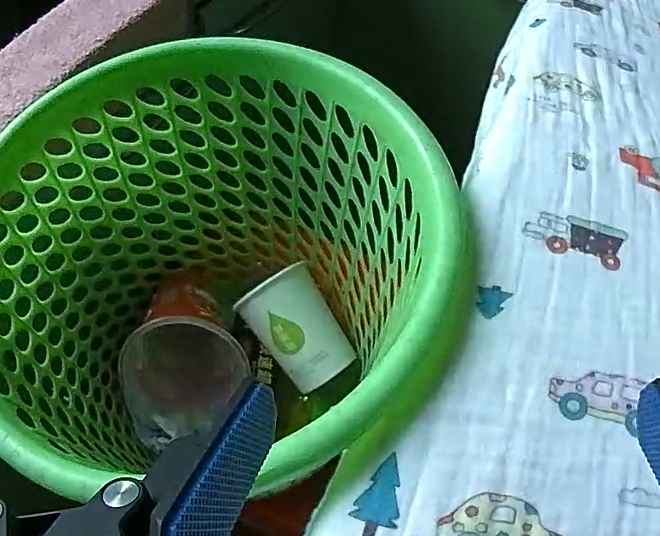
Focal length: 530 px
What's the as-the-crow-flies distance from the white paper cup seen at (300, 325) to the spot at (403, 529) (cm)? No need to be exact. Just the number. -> 22
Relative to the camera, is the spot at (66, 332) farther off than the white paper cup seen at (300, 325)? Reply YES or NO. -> NO
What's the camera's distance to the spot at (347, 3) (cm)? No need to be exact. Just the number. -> 74
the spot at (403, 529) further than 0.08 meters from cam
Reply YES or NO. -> YES
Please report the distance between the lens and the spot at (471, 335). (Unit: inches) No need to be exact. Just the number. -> 8
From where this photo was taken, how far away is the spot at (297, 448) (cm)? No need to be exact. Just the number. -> 17
